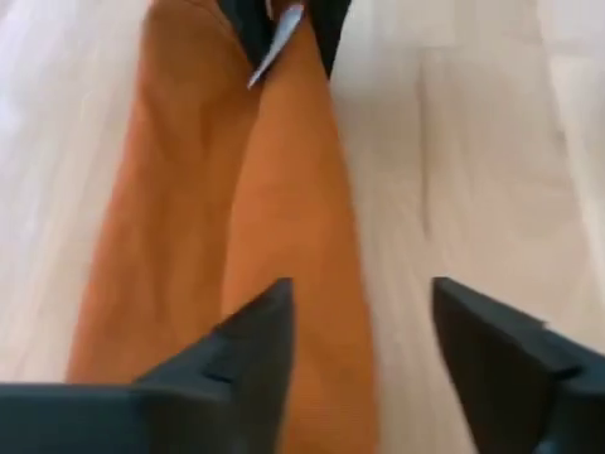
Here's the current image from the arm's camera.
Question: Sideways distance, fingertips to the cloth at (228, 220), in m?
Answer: About 0.05m left.

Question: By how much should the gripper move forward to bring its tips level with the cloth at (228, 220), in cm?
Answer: That'd be 7cm.

